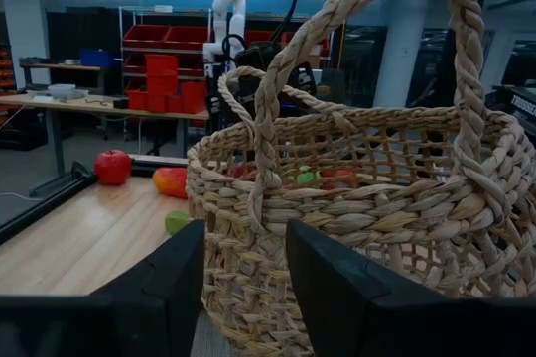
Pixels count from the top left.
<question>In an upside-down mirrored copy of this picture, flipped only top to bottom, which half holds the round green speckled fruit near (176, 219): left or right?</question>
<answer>Left</answer>
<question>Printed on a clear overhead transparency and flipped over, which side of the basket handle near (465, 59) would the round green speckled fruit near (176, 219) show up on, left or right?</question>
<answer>Right</answer>
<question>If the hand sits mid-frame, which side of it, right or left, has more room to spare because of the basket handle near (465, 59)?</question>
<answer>Left</answer>
